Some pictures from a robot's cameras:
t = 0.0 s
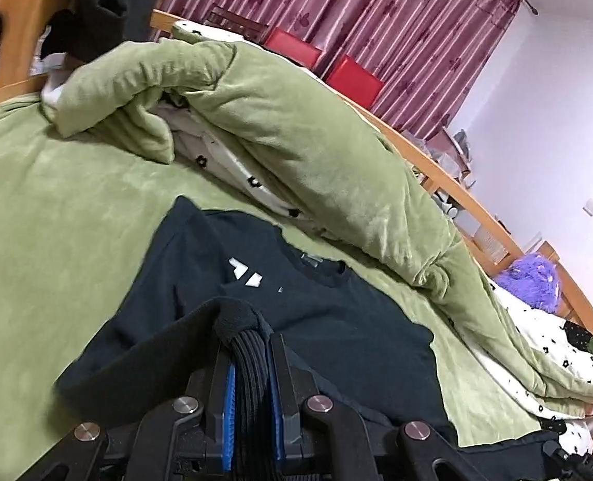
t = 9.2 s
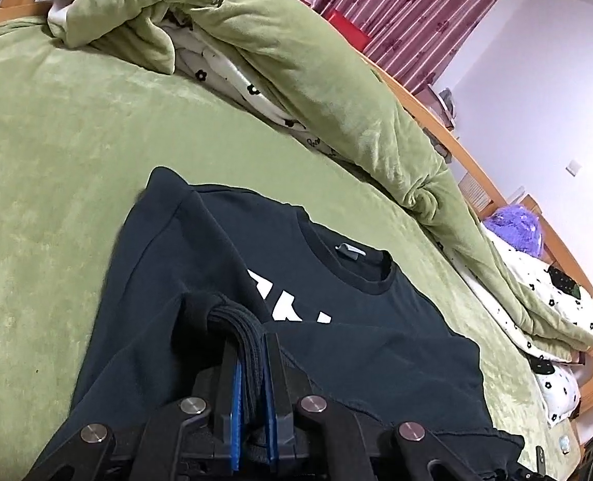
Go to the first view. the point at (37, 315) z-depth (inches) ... 9
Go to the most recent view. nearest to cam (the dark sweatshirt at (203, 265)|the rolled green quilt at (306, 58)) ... dark sweatshirt
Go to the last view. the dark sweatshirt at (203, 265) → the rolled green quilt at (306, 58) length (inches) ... 19
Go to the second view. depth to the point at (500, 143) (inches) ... 69
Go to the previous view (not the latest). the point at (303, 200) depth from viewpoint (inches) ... 24
